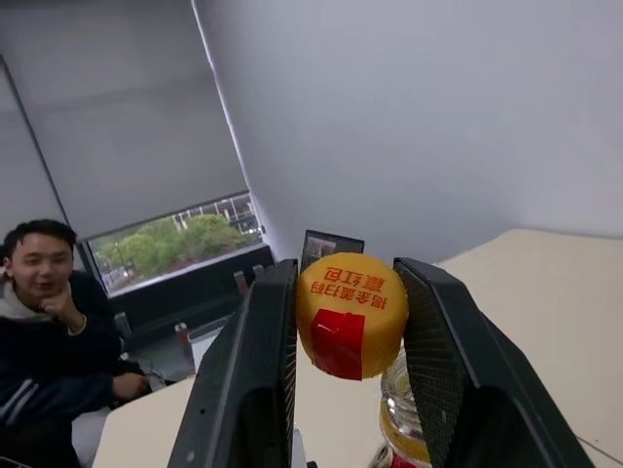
Between the surface at (348, 36) and the surface at (412, 367), the one that comes first in depth is the surface at (412, 367).
Between the surface at (348, 36) and the surface at (419, 312), the distance is 965 mm.
distance from the surface at (410, 147) to the surface at (377, 327) is roughly 827 mm
The range from the camera to the surface at (377, 327) is 79 mm.
In this photo, of the surface at (410, 147) and the surface at (419, 312), the one closer to the camera is the surface at (419, 312).
The estimated depth of the surface at (331, 16) from the camera is 935 mm.
